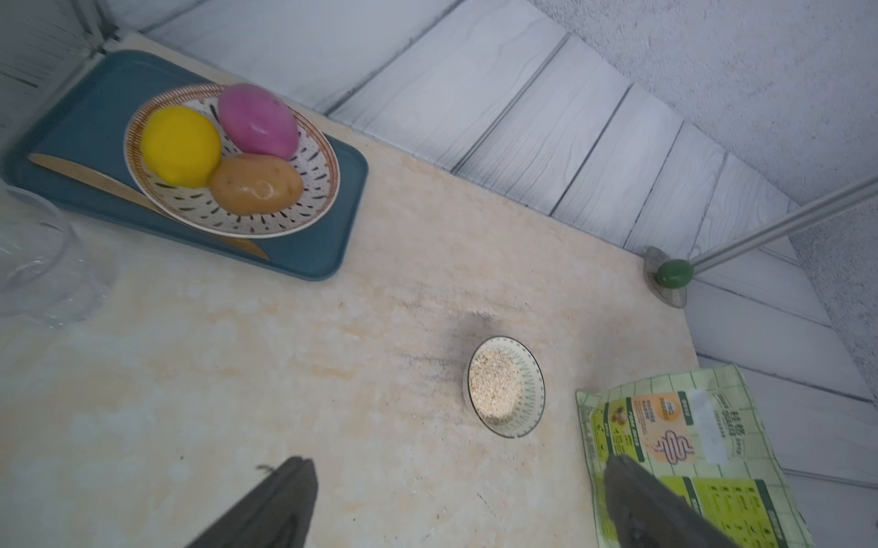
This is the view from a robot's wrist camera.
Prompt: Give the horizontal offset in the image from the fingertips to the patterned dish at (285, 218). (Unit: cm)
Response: Estimate: 19.0 centimeters left.

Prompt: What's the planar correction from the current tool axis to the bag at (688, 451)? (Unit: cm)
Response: Move the gripper 27.7 centimeters right and 22.8 centimeters down.

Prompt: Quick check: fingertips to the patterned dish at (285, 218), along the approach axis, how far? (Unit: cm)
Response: About 29.0 centimeters, forward only.

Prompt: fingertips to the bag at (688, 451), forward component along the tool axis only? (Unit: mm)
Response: Roughly 174 millimeters.

